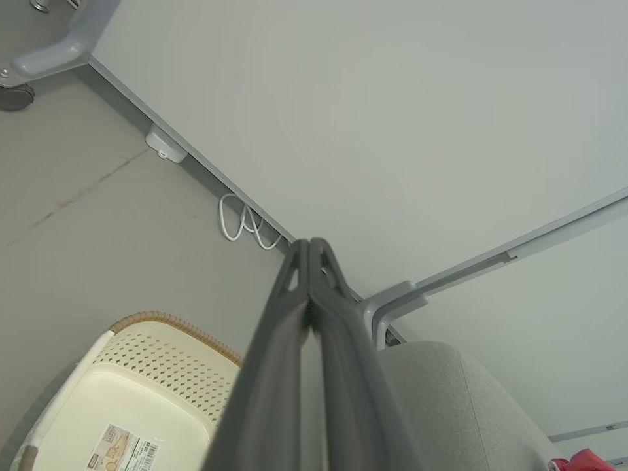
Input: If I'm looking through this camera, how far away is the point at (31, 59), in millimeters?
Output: 511
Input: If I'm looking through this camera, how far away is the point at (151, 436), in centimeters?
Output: 45.4
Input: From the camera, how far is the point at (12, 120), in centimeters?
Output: 51.8
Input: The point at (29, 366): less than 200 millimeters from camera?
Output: nope
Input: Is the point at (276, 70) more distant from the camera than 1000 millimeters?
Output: nope
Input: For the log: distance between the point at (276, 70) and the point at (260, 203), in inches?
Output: 12.4
